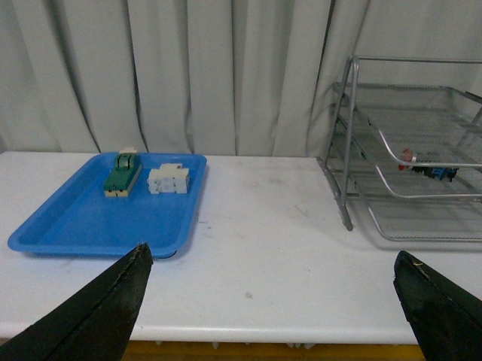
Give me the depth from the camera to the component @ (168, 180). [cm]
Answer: 58.7cm.
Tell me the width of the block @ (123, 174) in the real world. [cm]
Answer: 5.4cm.
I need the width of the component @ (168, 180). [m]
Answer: 0.080m.
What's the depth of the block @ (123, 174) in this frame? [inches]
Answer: 24.1in.
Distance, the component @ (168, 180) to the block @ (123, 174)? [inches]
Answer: 4.0in.
